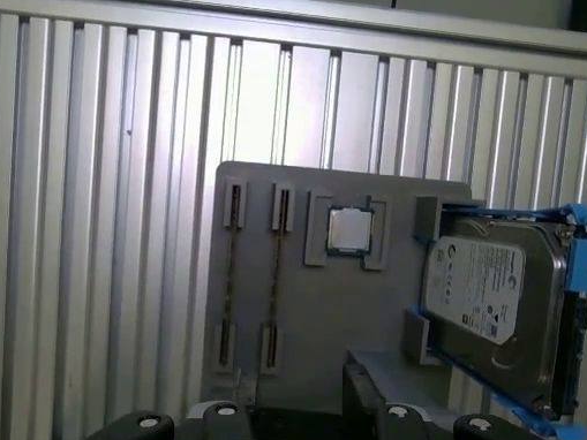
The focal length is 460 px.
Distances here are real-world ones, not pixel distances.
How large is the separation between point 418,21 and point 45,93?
11.63 inches

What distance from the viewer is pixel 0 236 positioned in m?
0.335

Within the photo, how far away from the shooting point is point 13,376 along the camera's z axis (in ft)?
1.117

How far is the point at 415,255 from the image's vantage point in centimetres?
37.2

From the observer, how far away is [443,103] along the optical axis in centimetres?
37.8

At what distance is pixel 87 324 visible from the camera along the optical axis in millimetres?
347

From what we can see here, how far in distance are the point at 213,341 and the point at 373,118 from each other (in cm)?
21.8

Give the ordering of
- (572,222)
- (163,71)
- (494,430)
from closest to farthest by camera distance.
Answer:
(494,430), (572,222), (163,71)

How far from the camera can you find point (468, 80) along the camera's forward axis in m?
0.380

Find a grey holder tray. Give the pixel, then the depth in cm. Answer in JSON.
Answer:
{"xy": [298, 323], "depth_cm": 36.2}

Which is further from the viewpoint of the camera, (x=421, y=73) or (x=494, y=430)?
(x=421, y=73)

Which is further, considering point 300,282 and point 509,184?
point 509,184

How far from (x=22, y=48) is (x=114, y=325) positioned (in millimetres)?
223

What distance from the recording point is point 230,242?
1.151ft

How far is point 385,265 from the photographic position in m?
0.369

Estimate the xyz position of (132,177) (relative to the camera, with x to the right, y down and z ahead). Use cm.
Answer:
(-12.5, -3.3, 34.8)

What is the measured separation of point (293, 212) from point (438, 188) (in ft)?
0.400

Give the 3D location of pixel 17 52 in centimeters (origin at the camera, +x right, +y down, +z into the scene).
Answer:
(-20.8, -12.7, 33.4)
